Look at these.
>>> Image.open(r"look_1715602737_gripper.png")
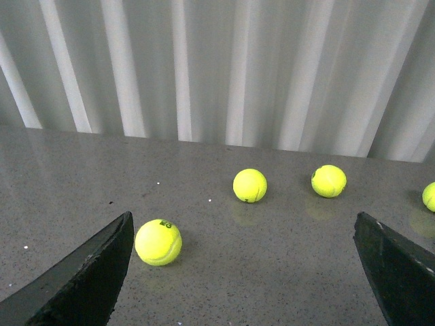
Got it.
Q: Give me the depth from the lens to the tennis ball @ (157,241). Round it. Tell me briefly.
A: 15 inches, roughly.
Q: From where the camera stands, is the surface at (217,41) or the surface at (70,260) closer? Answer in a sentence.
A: I'd say the surface at (70,260).
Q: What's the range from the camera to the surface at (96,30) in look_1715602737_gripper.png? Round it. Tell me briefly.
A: About 25 inches.
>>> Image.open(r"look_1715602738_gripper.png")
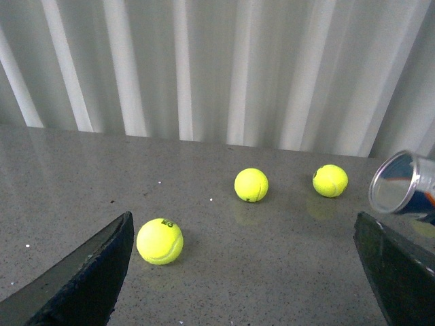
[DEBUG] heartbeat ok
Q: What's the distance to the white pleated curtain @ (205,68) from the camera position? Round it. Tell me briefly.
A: Maybe 26 inches.
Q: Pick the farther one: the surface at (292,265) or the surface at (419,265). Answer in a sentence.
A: The surface at (292,265) lies farther out.
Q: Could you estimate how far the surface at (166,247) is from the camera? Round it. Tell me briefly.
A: 15 inches, roughly.
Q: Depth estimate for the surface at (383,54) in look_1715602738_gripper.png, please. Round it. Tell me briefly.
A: Roughly 24 inches.
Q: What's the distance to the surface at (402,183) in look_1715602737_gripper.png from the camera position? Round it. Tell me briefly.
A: Around 25 inches.
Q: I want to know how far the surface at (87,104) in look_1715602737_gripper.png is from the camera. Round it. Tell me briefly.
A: About 29 inches.
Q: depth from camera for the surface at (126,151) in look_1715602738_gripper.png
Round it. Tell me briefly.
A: Somewhere near 28 inches.
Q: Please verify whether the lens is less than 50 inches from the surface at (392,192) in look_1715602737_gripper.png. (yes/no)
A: yes
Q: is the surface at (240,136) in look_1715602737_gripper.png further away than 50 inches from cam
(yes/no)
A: no
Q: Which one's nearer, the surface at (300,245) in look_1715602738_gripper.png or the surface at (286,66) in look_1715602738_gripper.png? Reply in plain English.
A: The surface at (300,245) in look_1715602738_gripper.png, by the look of it.
